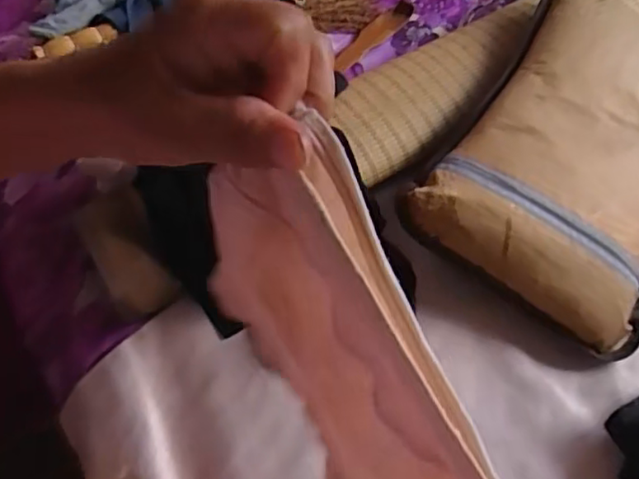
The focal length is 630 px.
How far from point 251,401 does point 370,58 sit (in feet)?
1.579

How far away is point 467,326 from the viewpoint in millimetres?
590

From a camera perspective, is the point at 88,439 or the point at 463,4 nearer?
the point at 88,439

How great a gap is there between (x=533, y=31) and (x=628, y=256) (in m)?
0.296

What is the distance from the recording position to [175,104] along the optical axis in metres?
0.211

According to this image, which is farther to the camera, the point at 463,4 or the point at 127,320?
the point at 463,4

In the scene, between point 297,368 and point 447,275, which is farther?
point 447,275

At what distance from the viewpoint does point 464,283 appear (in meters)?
0.592

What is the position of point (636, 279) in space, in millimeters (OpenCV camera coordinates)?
(303, 37, 600)

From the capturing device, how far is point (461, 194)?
588 millimetres

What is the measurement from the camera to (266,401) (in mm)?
562

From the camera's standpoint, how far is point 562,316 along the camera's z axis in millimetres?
579

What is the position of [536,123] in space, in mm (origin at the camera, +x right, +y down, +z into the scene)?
(221, -119, 630)

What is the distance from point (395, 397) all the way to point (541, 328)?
0.418 meters

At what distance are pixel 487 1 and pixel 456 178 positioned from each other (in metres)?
0.423

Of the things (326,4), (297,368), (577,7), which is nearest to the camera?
(297,368)

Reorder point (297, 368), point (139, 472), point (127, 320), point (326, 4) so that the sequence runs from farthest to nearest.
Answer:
1. point (326, 4)
2. point (127, 320)
3. point (139, 472)
4. point (297, 368)

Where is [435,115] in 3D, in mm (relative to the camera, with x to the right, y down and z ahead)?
(130, -138, 688)

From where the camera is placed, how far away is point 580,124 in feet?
2.135

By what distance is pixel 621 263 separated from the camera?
1.949 ft

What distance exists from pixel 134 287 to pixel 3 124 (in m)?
0.325

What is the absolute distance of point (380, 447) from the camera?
9.27 inches
